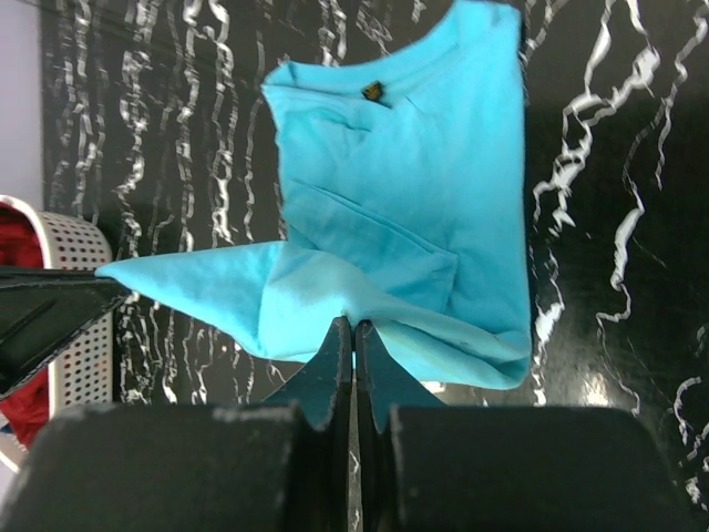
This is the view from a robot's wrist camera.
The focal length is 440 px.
From the camera's viewpoint, the farther of the surface at (355, 102) and the surface at (189, 456) is the surface at (355, 102).
In this photo, of the surface at (689, 493) and the surface at (386, 54), the one closer to the camera is the surface at (689, 493).
A straight line from the surface at (189, 456) to the shirt located at (411, 188) would be 12 inches long.
Between the surface at (355, 102) and the surface at (545, 203), the distance is 6 inches.
The z-distance from the camera to the surface at (400, 259) is 13 inches.
The camera sees the shirt located at (411, 188) at a depth of 13 inches.
The camera sees the surface at (458, 394) at a depth of 13 inches.
